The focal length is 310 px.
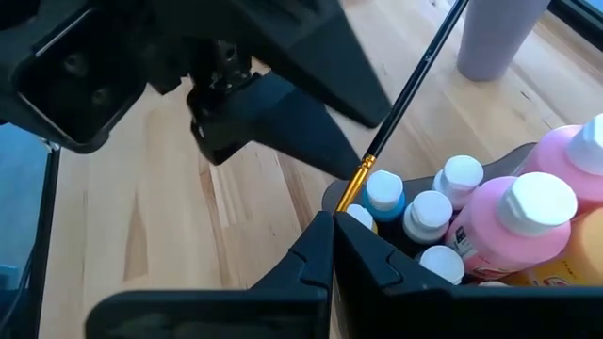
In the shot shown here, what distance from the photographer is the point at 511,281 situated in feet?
0.69

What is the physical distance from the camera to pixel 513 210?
150 millimetres

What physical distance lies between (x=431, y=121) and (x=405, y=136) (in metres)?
0.04

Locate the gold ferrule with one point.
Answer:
(353, 184)

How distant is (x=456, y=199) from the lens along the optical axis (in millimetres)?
223

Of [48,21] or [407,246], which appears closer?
[48,21]

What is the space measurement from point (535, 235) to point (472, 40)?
26.5 centimetres

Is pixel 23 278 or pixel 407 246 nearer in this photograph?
pixel 407 246

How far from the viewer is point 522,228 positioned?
0.15m

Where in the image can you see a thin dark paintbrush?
[414, 80]

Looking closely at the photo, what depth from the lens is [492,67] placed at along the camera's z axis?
1.148ft

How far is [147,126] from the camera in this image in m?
0.45

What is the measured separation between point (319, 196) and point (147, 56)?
24.3 centimetres

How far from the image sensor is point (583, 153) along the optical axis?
0.16 metres

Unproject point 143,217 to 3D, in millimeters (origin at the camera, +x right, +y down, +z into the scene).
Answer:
(-205, 60, 379)

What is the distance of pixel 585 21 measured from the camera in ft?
1.21

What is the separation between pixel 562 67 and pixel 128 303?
477 millimetres

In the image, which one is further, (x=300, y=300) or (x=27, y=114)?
(x=27, y=114)

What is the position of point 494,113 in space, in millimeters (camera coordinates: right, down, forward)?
(215, -64, 350)
